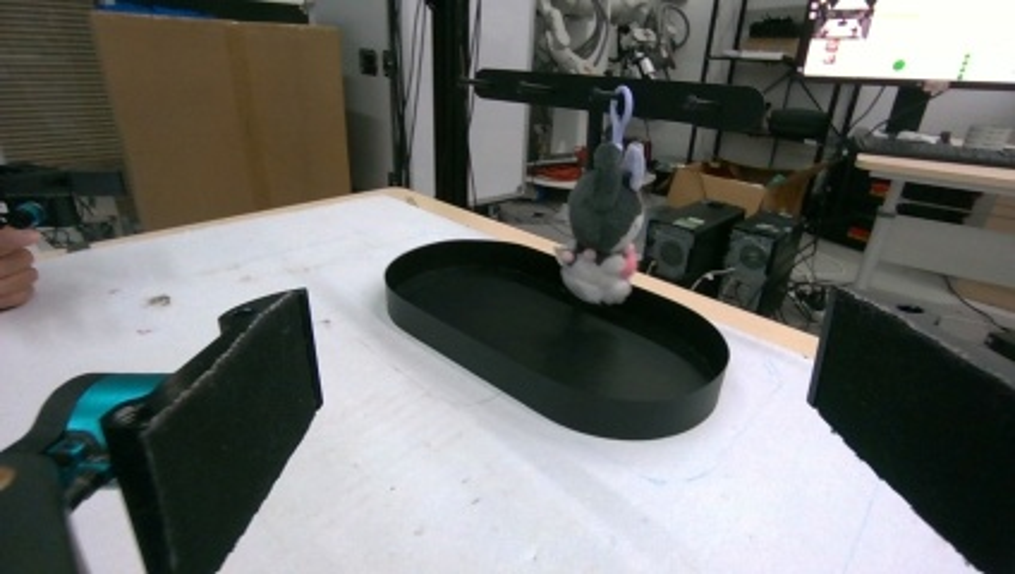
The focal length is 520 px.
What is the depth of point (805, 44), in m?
1.48
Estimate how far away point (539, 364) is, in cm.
37.9
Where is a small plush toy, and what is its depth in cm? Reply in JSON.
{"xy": [597, 259], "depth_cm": 38.2}
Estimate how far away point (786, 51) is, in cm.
284.3
